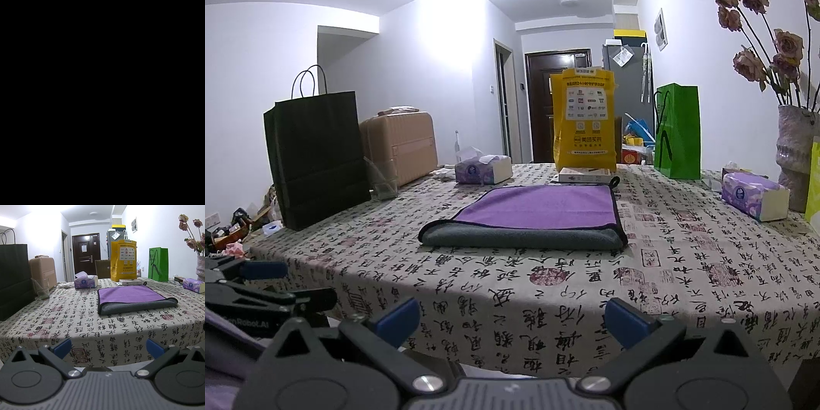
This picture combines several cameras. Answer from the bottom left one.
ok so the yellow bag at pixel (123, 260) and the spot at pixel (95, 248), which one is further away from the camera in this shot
The spot at pixel (95, 248), by depth.
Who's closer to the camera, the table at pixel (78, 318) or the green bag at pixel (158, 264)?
The closer one is the table.
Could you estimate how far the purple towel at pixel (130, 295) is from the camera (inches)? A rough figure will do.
Roughly 20 in from the viewpoint.
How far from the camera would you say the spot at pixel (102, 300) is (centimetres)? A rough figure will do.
48 cm.
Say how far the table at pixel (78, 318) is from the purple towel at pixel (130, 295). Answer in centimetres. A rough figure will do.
About 26 cm apart.
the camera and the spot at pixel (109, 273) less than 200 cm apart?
yes
